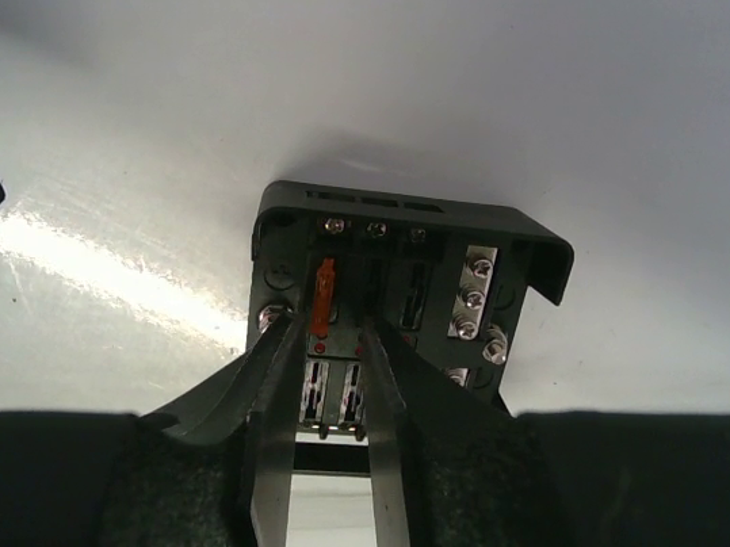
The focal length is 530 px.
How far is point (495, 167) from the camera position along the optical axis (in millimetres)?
170

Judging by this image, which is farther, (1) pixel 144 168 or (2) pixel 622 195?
(2) pixel 622 195

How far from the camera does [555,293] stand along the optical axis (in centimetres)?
15.5

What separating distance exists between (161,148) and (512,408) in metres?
0.157

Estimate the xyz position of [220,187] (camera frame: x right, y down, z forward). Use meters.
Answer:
(-0.045, -0.027, 0.162)

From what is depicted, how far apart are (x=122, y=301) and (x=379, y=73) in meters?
0.110

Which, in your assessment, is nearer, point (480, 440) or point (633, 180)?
point (480, 440)

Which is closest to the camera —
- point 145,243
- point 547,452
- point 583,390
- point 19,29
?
point 547,452

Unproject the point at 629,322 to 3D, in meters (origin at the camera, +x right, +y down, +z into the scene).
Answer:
(0.097, 0.018, 0.200)

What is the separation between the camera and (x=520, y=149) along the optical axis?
0.169 m

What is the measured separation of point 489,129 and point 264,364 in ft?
0.347

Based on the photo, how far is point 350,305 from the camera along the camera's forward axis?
0.510 feet

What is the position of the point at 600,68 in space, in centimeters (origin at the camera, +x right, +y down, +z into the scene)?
(7.1, -6.2, 16.1)

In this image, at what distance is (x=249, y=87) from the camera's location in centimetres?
15.2

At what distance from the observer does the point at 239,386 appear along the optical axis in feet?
0.294

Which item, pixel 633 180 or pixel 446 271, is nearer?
pixel 446 271

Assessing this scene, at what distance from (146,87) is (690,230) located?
0.183 metres

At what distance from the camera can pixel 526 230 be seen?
0.151 m

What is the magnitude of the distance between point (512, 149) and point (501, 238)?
34 mm

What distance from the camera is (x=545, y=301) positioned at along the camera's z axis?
0.629 feet

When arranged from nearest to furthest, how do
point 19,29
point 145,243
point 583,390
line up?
point 19,29 → point 145,243 → point 583,390

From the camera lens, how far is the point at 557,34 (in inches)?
6.14

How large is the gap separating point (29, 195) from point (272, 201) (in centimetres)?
7.9
